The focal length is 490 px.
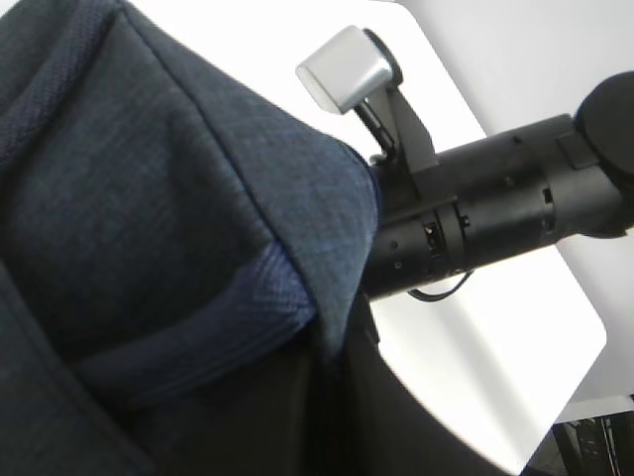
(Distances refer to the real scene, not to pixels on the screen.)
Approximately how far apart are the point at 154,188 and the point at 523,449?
514 mm

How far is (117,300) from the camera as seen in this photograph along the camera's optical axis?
11.0 centimetres

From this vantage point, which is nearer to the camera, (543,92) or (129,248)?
(129,248)

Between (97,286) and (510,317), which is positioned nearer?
(97,286)

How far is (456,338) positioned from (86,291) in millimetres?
459

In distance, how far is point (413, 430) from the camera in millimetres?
73

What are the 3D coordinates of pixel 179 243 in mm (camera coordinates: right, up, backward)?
(-30, -5, -106)

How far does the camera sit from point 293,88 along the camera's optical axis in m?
0.54

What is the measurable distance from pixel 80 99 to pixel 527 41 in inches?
26.28

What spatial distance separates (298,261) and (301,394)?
2.4 centimetres

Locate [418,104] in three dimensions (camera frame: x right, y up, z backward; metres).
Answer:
(0.138, 0.159, -0.663)

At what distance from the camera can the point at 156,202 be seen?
0.348 feet

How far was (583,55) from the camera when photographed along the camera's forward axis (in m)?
0.61

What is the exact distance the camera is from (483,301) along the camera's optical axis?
56.3 cm

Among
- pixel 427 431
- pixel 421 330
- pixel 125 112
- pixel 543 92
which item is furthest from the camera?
pixel 543 92

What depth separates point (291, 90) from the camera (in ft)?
1.75

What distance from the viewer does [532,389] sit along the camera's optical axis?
541mm

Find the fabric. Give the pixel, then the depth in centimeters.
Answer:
[148,217], 10.7 centimeters
